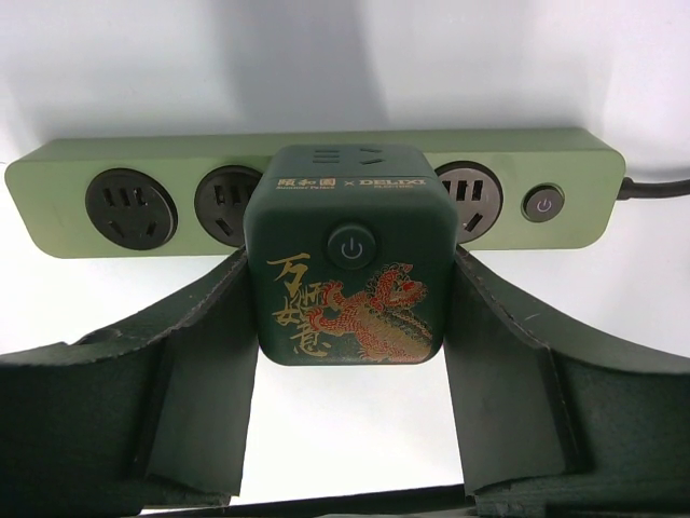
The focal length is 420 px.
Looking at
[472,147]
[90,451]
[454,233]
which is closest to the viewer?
[90,451]

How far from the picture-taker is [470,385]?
0.11 meters

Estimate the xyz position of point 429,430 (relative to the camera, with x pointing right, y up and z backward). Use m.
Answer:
(0.057, -0.121, -0.300)

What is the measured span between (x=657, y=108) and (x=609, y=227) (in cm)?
6.3

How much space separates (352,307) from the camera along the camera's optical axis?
4.99 inches

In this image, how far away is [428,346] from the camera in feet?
0.44

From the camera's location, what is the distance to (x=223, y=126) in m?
0.21

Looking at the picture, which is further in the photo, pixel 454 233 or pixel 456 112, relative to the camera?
pixel 456 112

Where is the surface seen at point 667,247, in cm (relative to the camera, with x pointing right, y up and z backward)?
(18.2, 0.8, -23.9)

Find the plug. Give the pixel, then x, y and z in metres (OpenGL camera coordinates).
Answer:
(346, 259), at (-0.001, 0.000, -0.119)

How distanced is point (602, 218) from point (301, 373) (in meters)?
0.20

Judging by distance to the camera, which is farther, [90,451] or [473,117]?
[473,117]

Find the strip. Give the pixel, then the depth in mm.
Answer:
(49,200), 197 mm

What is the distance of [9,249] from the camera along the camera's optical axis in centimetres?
24.5

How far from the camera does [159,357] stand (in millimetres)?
73

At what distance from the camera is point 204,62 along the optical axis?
20.2 cm

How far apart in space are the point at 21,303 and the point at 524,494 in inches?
11.82

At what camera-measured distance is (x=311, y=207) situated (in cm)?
11.5
